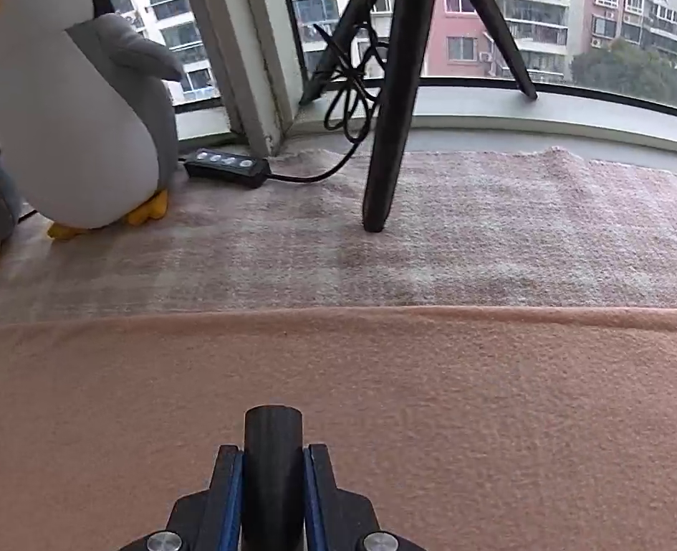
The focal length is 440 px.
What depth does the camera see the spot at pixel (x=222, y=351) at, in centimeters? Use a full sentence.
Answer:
Along the camera's viewing axis, the spot at pixel (x=222, y=351) is 20.6cm out.
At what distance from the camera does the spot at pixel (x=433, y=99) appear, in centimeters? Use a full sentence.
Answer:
The camera sees the spot at pixel (x=433, y=99) at a depth of 32.7cm.
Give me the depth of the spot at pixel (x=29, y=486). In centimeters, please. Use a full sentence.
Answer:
The depth of the spot at pixel (x=29, y=486) is 15.9cm.
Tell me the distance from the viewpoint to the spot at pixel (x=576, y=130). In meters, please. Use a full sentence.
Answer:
The spot at pixel (x=576, y=130) lies at roughly 0.309m from the camera.
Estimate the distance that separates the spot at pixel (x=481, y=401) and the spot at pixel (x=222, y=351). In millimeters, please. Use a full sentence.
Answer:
The direct distance between the spot at pixel (x=481, y=401) and the spot at pixel (x=222, y=351) works out to 122mm.
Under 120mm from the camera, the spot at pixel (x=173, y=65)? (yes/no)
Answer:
No
